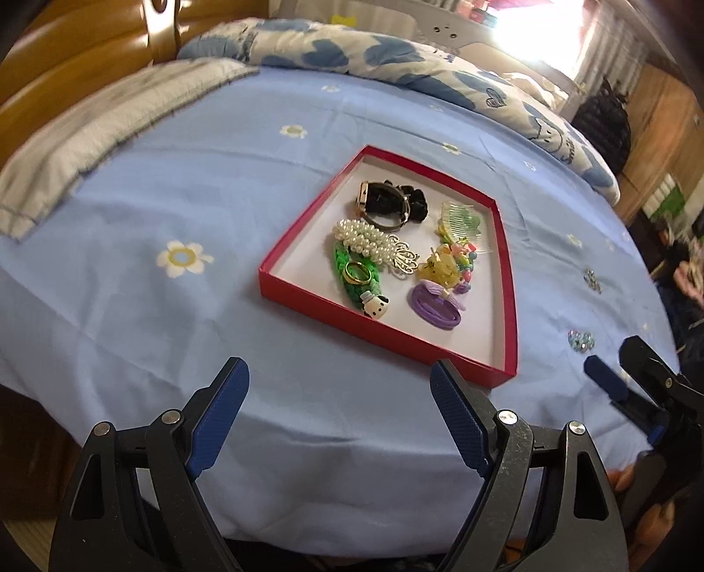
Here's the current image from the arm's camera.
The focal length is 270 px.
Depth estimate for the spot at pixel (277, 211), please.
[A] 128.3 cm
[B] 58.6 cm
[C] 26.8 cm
C

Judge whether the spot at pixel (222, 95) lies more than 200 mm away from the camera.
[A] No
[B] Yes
B

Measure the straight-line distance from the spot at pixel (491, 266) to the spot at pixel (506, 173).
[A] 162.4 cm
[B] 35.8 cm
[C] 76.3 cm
B

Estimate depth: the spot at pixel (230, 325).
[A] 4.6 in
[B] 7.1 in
B

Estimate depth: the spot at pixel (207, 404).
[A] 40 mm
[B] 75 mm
B

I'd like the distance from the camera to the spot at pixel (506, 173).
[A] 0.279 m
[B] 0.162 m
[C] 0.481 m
C

